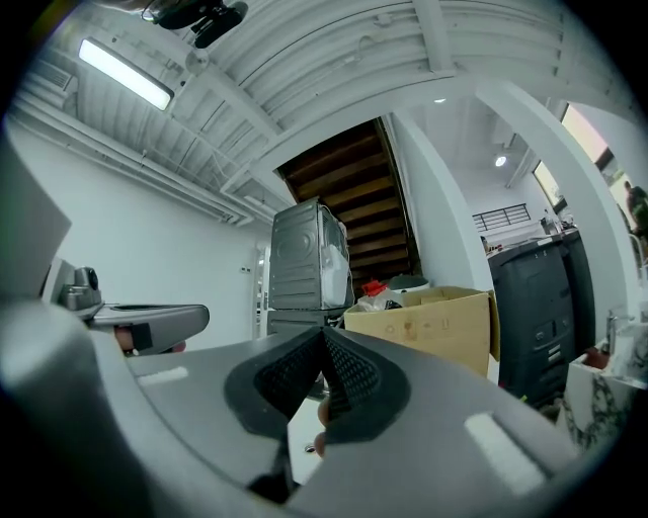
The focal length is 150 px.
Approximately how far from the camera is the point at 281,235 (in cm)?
119.2

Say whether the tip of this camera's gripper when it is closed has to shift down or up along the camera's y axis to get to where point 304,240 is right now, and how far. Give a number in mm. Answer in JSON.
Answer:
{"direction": "up", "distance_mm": 153}

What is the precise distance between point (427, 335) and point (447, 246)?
666 mm

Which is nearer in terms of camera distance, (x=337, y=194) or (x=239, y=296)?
(x=337, y=194)

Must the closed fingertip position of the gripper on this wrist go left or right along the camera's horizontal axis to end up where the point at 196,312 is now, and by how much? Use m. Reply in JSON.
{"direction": "left", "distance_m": 0.107}

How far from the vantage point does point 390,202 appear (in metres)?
1.692

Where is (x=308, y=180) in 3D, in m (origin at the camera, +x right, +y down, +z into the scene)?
(-0.204, -0.915, 1.780)

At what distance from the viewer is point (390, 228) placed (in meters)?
1.871

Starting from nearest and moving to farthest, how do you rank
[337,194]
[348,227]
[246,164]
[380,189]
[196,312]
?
[196,312], [246,164], [380,189], [337,194], [348,227]

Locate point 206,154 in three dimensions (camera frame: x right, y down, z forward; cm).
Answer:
(-142.2, -120.1, 135.9)

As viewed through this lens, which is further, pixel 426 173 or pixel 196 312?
pixel 426 173

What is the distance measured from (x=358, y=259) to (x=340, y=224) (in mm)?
1138

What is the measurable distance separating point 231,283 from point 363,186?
7.705 ft

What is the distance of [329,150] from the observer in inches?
57.15

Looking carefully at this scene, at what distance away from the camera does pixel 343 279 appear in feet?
3.605

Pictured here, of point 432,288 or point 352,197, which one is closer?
point 432,288

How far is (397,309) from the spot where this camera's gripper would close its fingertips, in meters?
0.442

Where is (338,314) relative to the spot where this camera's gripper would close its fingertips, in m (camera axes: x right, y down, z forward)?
(0.098, 0.341, 0.857)

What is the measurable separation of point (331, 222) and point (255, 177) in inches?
44.84

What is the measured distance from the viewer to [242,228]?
8.265 feet

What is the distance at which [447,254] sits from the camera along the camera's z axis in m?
0.820

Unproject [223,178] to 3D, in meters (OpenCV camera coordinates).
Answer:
(-1.390, -1.040, 1.744)

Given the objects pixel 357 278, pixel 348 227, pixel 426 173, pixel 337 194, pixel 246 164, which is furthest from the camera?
pixel 357 278

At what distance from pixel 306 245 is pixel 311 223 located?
0.556 feet

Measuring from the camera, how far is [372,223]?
1991 millimetres

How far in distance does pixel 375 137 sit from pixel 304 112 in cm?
72.1

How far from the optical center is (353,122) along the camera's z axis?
3.530ft
